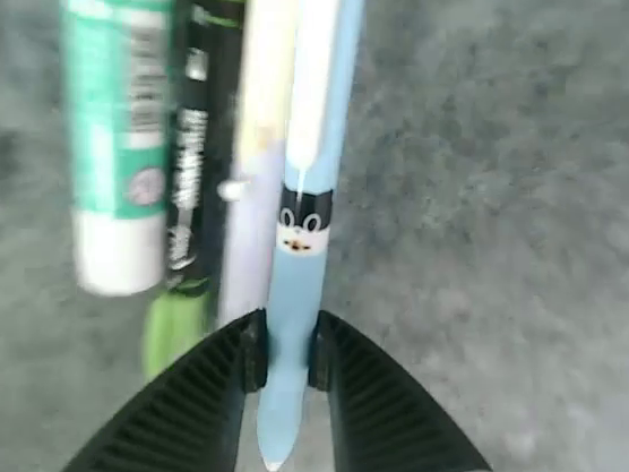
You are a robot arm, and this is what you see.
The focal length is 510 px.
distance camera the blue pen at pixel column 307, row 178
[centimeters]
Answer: 11.0 cm
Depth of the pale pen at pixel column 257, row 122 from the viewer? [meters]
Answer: 0.120 m
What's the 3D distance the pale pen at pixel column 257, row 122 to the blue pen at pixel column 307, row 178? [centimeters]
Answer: 2.0 cm
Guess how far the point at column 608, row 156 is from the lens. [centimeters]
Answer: 13.0 cm
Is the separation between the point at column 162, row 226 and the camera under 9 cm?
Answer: no
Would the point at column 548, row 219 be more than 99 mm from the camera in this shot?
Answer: yes
